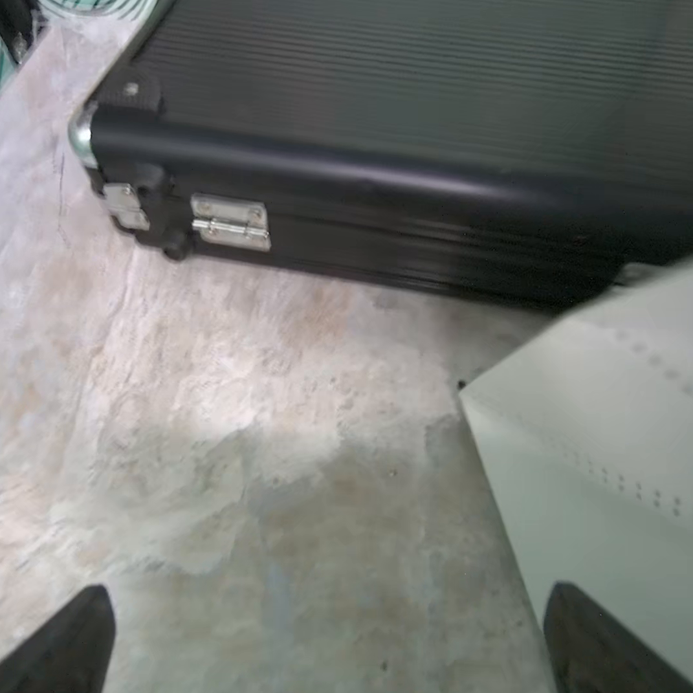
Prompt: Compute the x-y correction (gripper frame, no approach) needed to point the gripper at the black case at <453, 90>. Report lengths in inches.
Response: Right by 2.0 in, then up by 3.8 in.

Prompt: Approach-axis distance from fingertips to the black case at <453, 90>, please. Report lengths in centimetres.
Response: 14.0 cm.

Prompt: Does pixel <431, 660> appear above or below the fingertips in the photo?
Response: Below.

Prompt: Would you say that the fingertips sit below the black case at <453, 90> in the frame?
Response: Yes.

